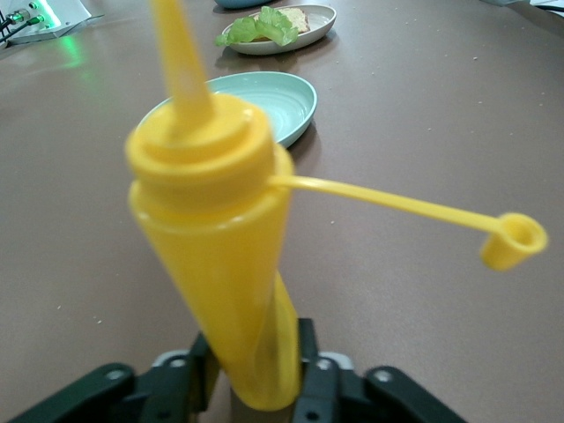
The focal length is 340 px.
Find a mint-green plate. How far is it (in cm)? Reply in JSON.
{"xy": [283, 94], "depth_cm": 40.2}
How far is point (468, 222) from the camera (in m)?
0.212
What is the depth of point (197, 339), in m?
0.136
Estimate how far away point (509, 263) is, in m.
0.065
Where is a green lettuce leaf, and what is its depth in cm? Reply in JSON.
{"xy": [273, 25], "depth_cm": 51.4}
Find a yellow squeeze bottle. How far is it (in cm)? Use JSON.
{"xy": [204, 156], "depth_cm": 6.9}
